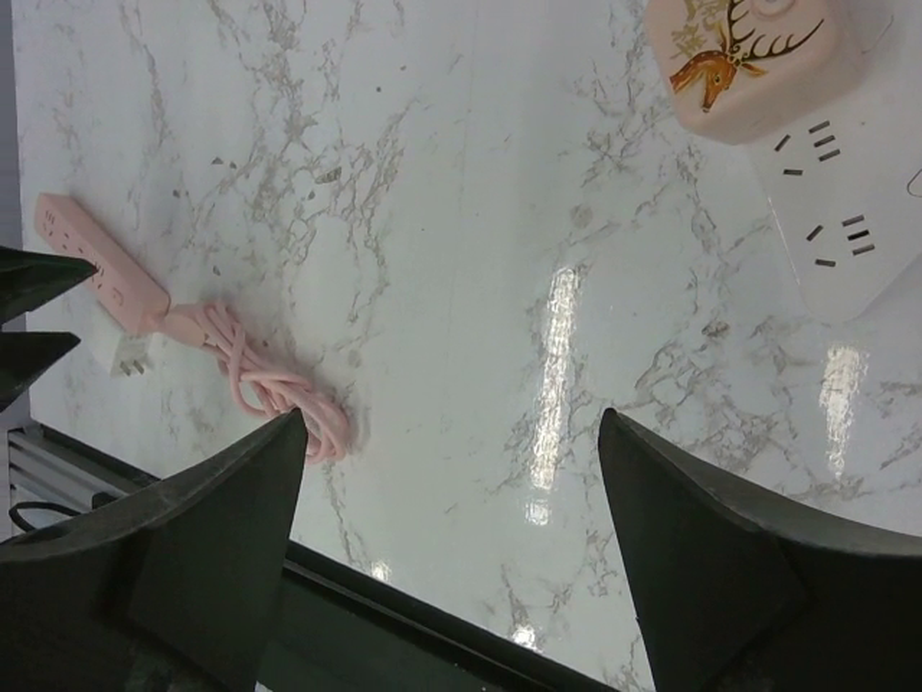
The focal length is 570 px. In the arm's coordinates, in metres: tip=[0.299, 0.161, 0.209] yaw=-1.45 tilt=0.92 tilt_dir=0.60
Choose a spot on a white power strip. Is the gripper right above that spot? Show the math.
White power strip: at (840, 173)
Where the gripper would land: (631, 359)
Gap right in the image ≈ 0.093 m
Gap up in the image ≈ 0.085 m
Image right, in the arm's axes = (cos(yaw), sin(yaw)) = (cos(-1.45), sin(-1.45)) = (0.121, -0.993)
Image up, in the arm's axes = (-sin(yaw), cos(yaw)) = (0.993, 0.121)
Move = gap right × image right + gap up × image up = 0.093 × (0.121, -0.993) + 0.085 × (0.993, 0.121) = (0.096, -0.082) m
New position = tip + move = (0.299, 0.161) + (0.096, -0.082) = (0.395, 0.079) m
Length of the move = √(0.096² + (-0.082)²) = 0.126 m
Lined up (within 0.02 m)? 0.126 ≥ 0.02, so no
